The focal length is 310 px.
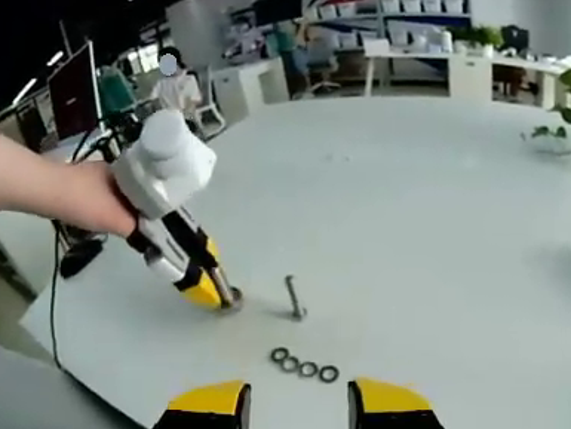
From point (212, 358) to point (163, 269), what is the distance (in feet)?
0.371

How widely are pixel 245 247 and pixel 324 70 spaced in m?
4.672

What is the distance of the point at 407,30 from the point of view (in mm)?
4098

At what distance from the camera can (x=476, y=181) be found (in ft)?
1.591

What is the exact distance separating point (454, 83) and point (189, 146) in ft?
9.366

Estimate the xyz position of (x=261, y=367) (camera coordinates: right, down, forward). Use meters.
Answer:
(-0.024, 0.150, 0.284)

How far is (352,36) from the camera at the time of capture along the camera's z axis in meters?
4.576

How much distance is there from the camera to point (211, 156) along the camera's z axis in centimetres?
26.6

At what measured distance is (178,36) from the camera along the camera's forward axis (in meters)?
4.891

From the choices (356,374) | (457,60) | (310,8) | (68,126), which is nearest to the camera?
(356,374)

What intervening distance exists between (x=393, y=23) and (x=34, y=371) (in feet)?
17.931

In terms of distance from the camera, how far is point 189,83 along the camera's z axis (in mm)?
2303

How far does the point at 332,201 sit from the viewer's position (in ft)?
1.705

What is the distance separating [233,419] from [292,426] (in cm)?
19.1

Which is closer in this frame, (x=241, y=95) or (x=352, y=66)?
(x=241, y=95)

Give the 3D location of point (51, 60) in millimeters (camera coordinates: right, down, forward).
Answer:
(-3855, -2686, 3673)

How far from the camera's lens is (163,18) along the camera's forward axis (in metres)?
4.755

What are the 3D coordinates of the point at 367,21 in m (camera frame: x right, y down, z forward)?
(1.304, -3.182, 4.326)

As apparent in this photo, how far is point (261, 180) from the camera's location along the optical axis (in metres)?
0.647

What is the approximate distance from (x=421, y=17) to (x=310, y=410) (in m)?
5.318

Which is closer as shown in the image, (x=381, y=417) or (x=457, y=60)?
(x=381, y=417)

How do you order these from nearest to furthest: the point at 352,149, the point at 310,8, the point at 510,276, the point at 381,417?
the point at 381,417
the point at 510,276
the point at 352,149
the point at 310,8

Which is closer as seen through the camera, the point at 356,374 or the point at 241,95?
the point at 356,374
